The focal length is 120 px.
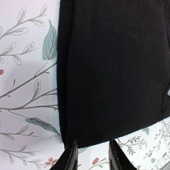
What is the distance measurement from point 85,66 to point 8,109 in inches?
3.00

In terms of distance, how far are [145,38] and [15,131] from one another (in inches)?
6.31

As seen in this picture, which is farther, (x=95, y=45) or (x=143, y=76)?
(x=143, y=76)

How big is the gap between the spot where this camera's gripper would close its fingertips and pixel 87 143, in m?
0.025

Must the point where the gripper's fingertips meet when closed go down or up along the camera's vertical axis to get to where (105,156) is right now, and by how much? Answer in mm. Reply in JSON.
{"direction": "down", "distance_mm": 42}

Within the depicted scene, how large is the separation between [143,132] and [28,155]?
0.160 m

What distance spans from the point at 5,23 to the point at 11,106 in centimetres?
6.9

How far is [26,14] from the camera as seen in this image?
8.2 centimetres

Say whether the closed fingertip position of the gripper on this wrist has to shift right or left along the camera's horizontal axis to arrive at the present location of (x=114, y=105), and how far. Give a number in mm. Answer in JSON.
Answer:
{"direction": "right", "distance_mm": 22}

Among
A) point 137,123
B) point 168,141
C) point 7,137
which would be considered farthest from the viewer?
point 168,141

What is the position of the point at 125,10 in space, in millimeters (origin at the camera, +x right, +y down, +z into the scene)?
(40, -76, 103)

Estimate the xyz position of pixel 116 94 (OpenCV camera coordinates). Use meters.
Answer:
(0.031, 0.009, 0.115)

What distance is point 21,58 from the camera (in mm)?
87

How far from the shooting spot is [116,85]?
11.4cm

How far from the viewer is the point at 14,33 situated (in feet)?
0.266

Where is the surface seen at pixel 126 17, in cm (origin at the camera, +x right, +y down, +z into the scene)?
(4.1, -6.8, 10.3)

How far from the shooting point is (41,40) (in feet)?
0.300

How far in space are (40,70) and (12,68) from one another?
0.024m

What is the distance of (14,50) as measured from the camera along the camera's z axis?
0.084 meters

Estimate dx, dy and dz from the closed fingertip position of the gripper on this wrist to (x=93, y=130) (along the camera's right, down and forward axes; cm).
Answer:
(0.1, -0.5, 2.1)

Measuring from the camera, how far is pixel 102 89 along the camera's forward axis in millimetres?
110

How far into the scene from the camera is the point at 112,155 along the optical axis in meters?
0.075

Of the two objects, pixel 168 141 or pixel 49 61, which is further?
pixel 168 141

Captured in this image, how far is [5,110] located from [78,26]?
9.5 cm

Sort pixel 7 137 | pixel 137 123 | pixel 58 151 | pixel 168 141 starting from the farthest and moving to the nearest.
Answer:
pixel 168 141 → pixel 137 123 → pixel 58 151 → pixel 7 137

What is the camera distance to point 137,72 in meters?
0.119

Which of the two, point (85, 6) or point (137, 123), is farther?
point (137, 123)
